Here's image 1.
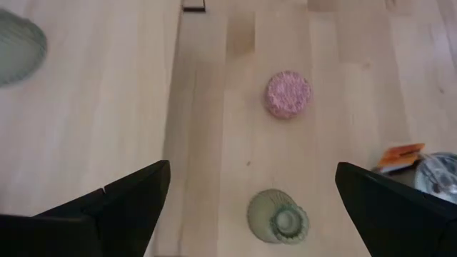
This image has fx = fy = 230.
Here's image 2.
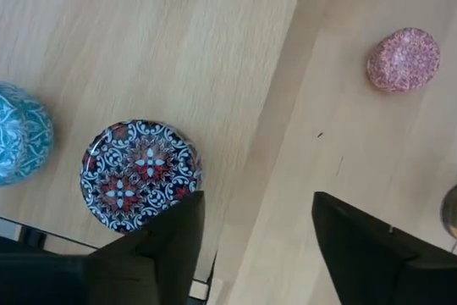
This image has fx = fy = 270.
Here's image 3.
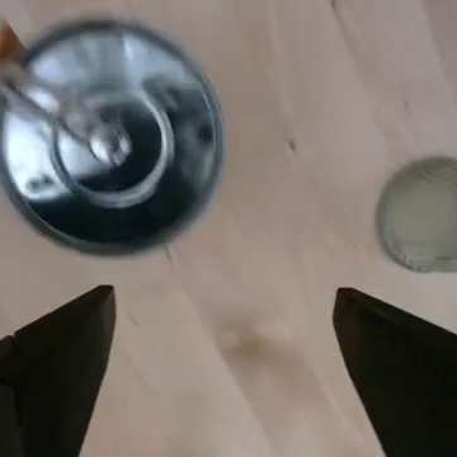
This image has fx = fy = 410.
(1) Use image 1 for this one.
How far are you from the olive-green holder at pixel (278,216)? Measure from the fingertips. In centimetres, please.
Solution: The olive-green holder at pixel (278,216) lies roughly 14.7 cm from the fingertips.
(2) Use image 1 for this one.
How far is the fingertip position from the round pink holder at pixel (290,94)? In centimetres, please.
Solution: The round pink holder at pixel (290,94) is located 23.1 cm from the end effector's fingertips.
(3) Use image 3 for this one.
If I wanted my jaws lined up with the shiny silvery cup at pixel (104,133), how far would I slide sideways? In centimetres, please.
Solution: Relative to the jaws, the side-to-side position of the shiny silvery cup at pixel (104,133) is 3.6 cm left.
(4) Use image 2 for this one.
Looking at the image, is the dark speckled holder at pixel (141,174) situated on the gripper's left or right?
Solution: To line up with the dark speckled holder at pixel (141,174), the gripper must shift left.
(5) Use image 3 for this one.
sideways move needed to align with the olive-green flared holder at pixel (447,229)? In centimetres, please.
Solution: The left/right displacement of the olive-green flared holder at pixel (447,229) relative to the tool tip is 12.9 cm right.
